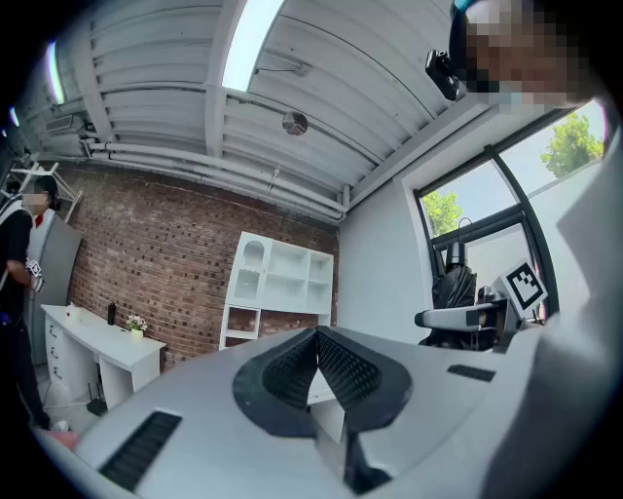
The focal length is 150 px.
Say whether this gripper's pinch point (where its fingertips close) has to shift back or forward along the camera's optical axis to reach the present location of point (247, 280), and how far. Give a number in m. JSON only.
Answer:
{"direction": "forward", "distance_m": 1.070}

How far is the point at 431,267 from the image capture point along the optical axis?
1.095 m

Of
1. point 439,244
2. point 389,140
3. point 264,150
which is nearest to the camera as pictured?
point 439,244

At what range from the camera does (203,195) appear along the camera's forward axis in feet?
4.861

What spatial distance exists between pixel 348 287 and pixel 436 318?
1.649 meters

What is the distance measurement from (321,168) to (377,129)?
31.16 inches

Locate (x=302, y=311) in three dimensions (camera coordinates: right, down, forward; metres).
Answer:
(-0.102, 0.585, 1.323)

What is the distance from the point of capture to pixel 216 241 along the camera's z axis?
1425mm

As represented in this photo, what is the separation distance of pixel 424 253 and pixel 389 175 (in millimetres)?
944

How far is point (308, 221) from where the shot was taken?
2063 mm

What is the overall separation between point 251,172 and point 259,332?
166.3 centimetres

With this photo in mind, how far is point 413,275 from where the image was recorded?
3.467 ft

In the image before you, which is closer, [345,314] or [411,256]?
[411,256]

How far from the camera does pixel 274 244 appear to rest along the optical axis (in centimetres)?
144.3

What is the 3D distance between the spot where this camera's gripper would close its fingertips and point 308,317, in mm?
1698

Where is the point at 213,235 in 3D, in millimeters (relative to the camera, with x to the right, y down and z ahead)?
(-1089, -157, 1425)

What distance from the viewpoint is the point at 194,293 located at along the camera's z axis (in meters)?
1.170

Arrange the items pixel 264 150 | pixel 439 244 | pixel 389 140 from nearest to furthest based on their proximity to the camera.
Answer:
1. pixel 439 244
2. pixel 389 140
3. pixel 264 150

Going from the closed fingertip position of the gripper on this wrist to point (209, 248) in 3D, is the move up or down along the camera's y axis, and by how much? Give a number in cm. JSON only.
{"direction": "up", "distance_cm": 7.1}

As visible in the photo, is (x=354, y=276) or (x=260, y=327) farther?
(x=354, y=276)

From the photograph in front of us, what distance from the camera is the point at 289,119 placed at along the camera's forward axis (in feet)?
2.830

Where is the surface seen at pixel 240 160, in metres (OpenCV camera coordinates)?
(-0.939, -1.165, 1.624)

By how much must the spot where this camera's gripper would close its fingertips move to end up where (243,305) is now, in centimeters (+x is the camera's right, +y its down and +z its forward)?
(-57.6, 40.6, 98.5)

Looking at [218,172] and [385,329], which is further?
[218,172]

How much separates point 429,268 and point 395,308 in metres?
0.465

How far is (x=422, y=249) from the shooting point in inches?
43.63

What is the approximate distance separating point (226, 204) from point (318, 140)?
51.36 inches
